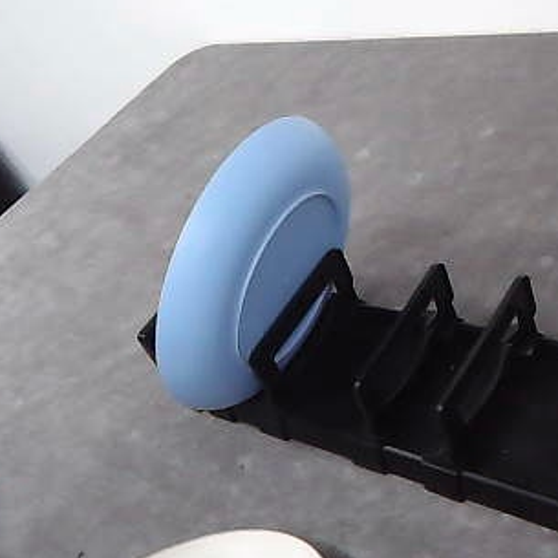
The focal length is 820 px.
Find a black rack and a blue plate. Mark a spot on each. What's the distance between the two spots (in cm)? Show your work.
Black rack: at (480, 412), depth: about 47.8 cm
Blue plate: at (269, 214), depth: about 46.8 cm
Offset across the image: about 16.6 cm
Depth offset = 47.8 - 46.8 = 1.0 cm
Total distance = sqrt(offset across the image^2 + depth offset^2) = sqrt(16.6^2 + 1.0^2) = 16.6 cm
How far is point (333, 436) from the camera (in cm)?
51.3
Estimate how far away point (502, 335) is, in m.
0.480
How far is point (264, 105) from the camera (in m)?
0.924
